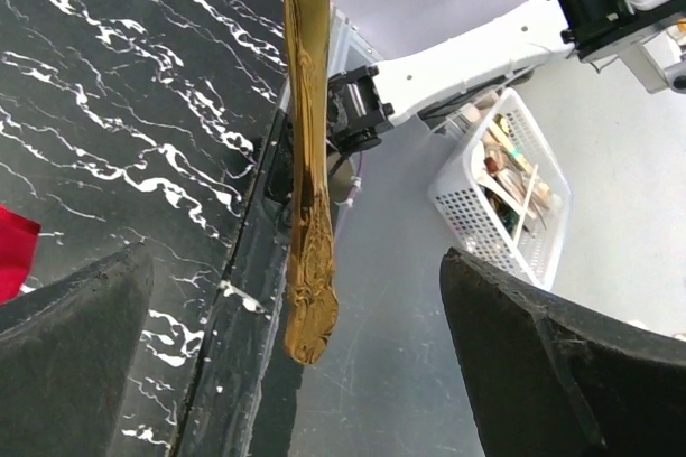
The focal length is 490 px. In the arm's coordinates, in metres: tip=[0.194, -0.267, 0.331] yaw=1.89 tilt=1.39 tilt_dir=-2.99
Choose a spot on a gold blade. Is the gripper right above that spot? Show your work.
Gold blade: at (312, 297)
Spot straight below the gripper: (293, 250)
Error right in the image ≈ 0.007 m
Error up in the image ≈ -0.013 m
Image right, in the arm's axes = (cos(yaw), sin(yaw)) = (cos(1.89), sin(1.89)) = (-0.314, 0.949)
Image up, in the arm's axes = (-sin(yaw), cos(yaw)) = (-0.949, -0.314)
Move = error right · image right + error up · image up = 0.007 · (-0.314, 0.949) + (-0.013) · (-0.949, -0.314) = (0.010, 0.011) m
New position = tip + move = (0.194, -0.267) + (0.010, 0.011) = (0.204, -0.256) m
Distance to move = √(0.010² + 0.011²) = 0.015 m
Lined up (within 0.02 m)? 0.015 < 0.02, so yes
